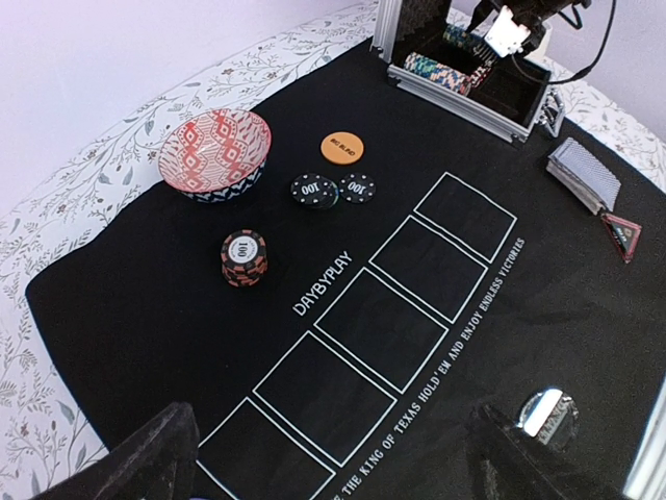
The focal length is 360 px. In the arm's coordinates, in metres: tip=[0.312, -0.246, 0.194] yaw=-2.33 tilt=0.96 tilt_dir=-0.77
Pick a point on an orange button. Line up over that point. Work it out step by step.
Orange button: pixel (341, 147)
Going straight down, the gripper lands at: (329, 428)
Gap right in the image ≈ 0.013 m
Gap up in the image ≈ 0.290 m
Image right, in the arm's axes = (cos(yaw), sin(yaw)) = (cos(-2.33), sin(-2.33)) = (-0.688, -0.725)
Image up, in the arm's axes = (-sin(yaw), cos(yaw)) = (0.725, -0.688)
Move = gap right × image right + gap up × image up = 0.013 × (-0.688, -0.725) + 0.290 × (0.725, -0.688) = (0.201, -0.209) m
New position = tip + move = (0.312, -0.246) + (0.201, -0.209) = (0.513, -0.455) m
Length of the move = √(0.201² + (-0.209)²) = 0.290 m
Already lined up (within 0.02 m)? 0.290 ≥ 0.02, so no
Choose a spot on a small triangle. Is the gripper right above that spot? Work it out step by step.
Small triangle: pixel (621, 234)
Going straight down, the gripper lands at: (329, 428)
Gap right in the image ≈ 0.356 m
Gap up in the image ≈ 0.175 m
Image right, in the arm's axes = (cos(yaw), sin(yaw)) = (cos(-2.33), sin(-2.33)) = (-0.688, -0.725)
Image up, in the arm's axes = (-sin(yaw), cos(yaw)) = (0.725, -0.688)
Move = gap right × image right + gap up × image up = 0.356 × (-0.688, -0.725) + 0.175 × (0.725, -0.688) = (-0.118, -0.378) m
New position = tip + move = (0.312, -0.246) + (-0.118, -0.378) = (0.194, -0.624) m
Length of the move = √((-0.118)² + (-0.378)²) = 0.396 m
Lined up (within 0.02 m)? 0.396 ≥ 0.02, so no
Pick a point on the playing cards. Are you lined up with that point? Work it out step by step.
Playing cards: pixel (585, 172)
Going straight down, the gripper lands at: (329, 428)
Gap right in the image ≈ 0.310 m
Gap up in the image ≈ 0.249 m
Image right, in the arm's axes = (cos(yaw), sin(yaw)) = (cos(-2.33), sin(-2.33)) = (-0.688, -0.725)
Image up, in the arm's axes = (-sin(yaw), cos(yaw)) = (0.725, -0.688)
Move = gap right × image right + gap up × image up = 0.310 × (-0.688, -0.725) + 0.249 × (0.725, -0.688) = (-0.033, -0.396) m
New position = tip + move = (0.312, -0.246) + (-0.033, -0.396) = (0.279, -0.642) m
Length of the move = √((-0.033)² + (-0.396)²) = 0.397 m
Lined up (within 0.02 m)? 0.397 ≥ 0.02, so no
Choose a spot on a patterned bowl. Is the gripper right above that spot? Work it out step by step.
Patterned bowl: pixel (212, 155)
Going straight down, the gripper lands at: (329, 428)
Gap right in the image ≈ -0.133 m
Gap up in the image ≈ 0.274 m
Image right, in the arm's axes = (cos(yaw), sin(yaw)) = (cos(-2.33), sin(-2.33)) = (-0.688, -0.725)
Image up, in the arm's axes = (-sin(yaw), cos(yaw)) = (0.725, -0.688)
Move = gap right × image right + gap up × image up = -0.133 × (-0.688, -0.725) + 0.274 × (0.725, -0.688) = (0.290, -0.092) m
New position = tip + move = (0.312, -0.246) + (0.290, -0.092) = (0.602, -0.338) m
Length of the move = √(0.290² + (-0.092)²) = 0.304 m
Lined up (within 0.02 m)? 0.304 ≥ 0.02, so no
